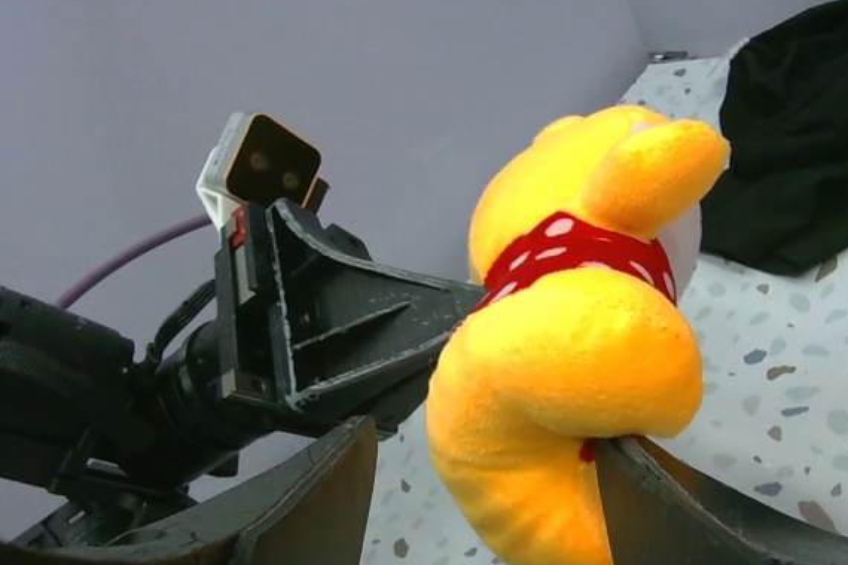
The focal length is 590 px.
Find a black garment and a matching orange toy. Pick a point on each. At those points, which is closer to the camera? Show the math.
Black garment: at (838, 106), depth ≈ 43.5 cm
Matching orange toy: at (576, 351), depth ≈ 12.6 cm
Comparison: 12.6 < 43.5
Closer to the camera: matching orange toy
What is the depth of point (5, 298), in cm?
21.6
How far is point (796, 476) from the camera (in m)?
0.358
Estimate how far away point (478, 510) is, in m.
0.163
